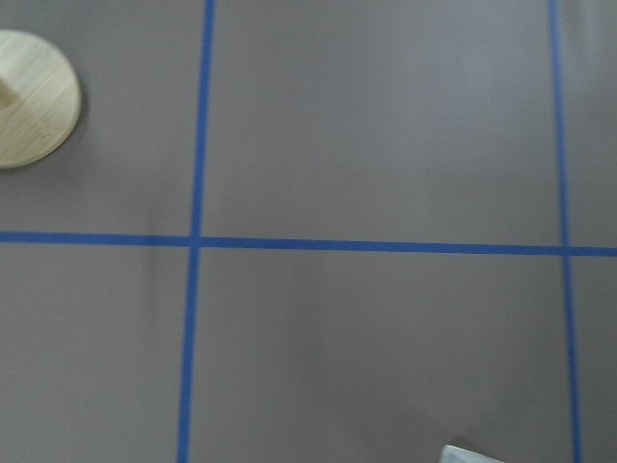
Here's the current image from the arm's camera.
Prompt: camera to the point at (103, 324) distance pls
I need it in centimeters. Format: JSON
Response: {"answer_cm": 40.1}

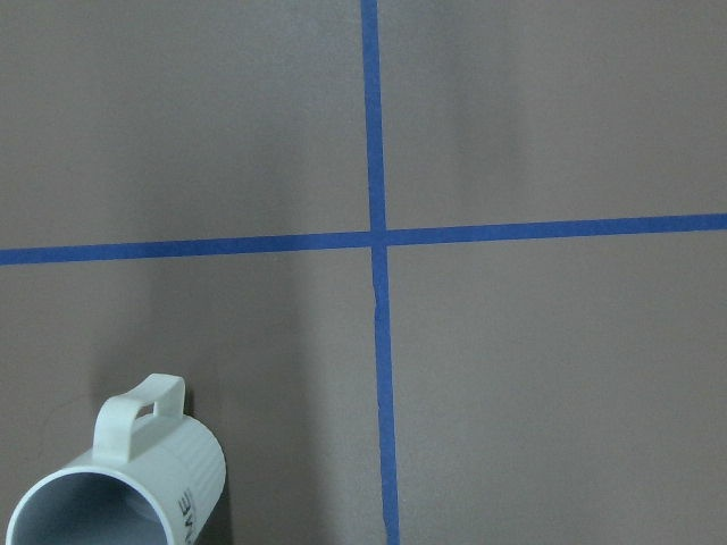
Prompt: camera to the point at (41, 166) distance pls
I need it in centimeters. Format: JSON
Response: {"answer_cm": 33.7}

